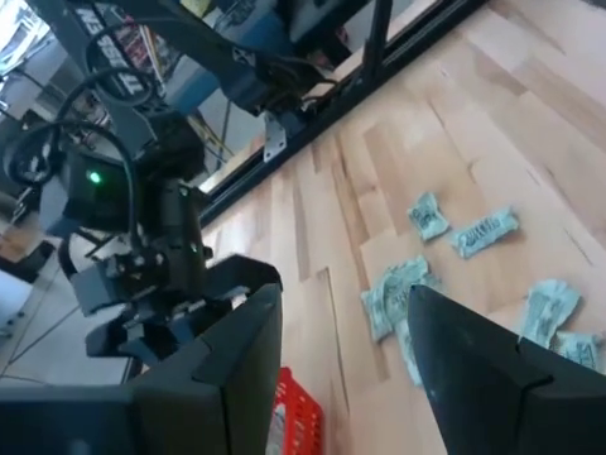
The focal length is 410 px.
Looking at the image, is the red basket at column 303, row 411 situated on the gripper's left or right?
Answer:
left
how far do I still have to push forward to be even with the red basket at column 303, row 411
[centimeters] A rough figure will do. Digits only.
Answer:
16
